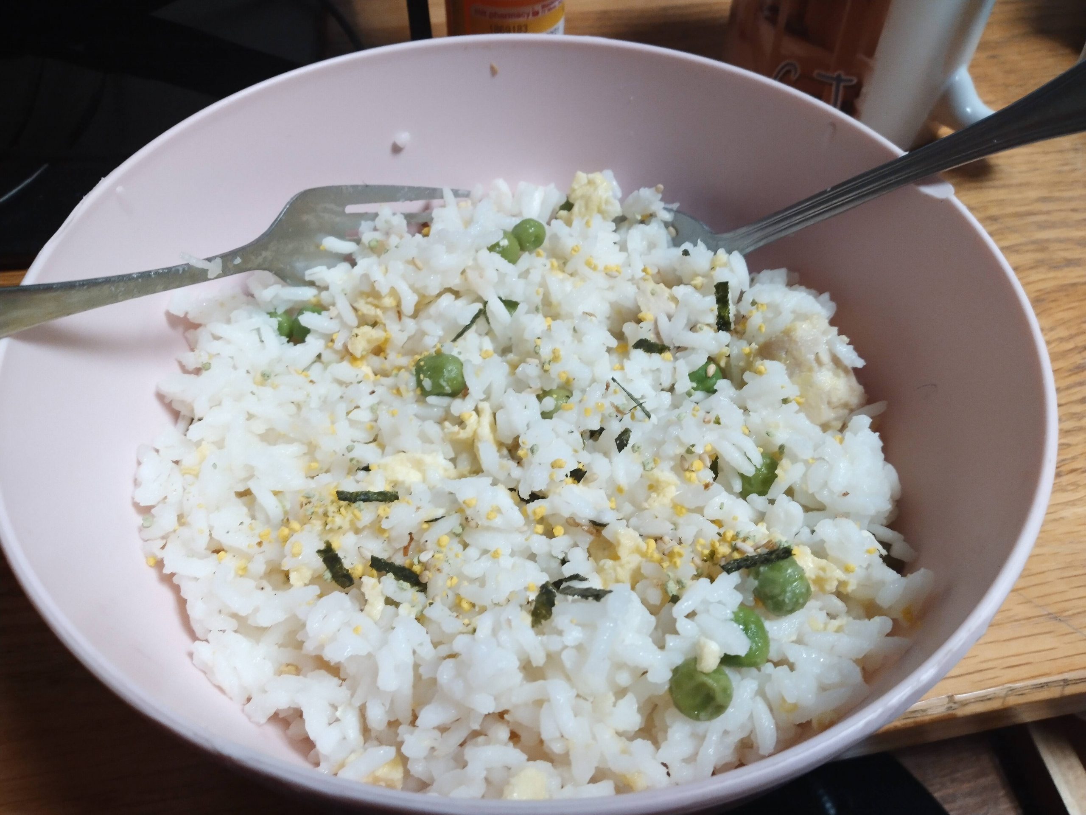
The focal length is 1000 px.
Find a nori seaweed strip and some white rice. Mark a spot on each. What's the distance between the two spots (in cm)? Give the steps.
Nori seaweed strip: pixel (757, 560), depth ≈ 15.0 cm
White rice: pixel (494, 542), depth ≈ 15.3 cm
Gap in the image plane ≈ 3.9 cm
Depth gap = 15.3 - 15.0 = 0.3 cm
Distance = √(gap in the image plane² + depth gap²) = √(3.9² + 0.3²) = 3.9 cm
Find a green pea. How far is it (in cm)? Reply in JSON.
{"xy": [699, 691], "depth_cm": 13.8}
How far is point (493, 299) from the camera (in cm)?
18.0
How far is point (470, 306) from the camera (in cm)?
18.1
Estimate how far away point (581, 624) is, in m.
0.144
